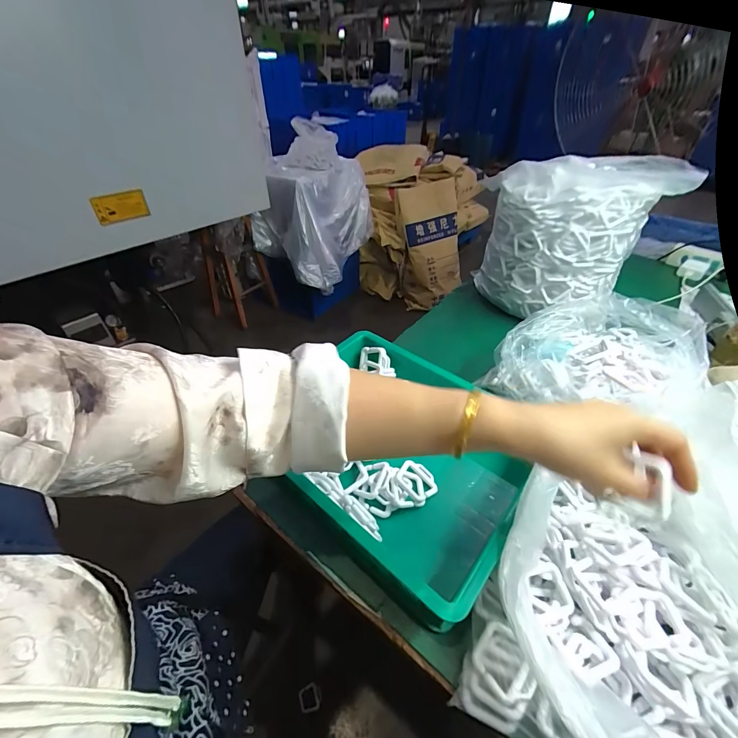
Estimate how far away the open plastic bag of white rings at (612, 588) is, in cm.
29.2
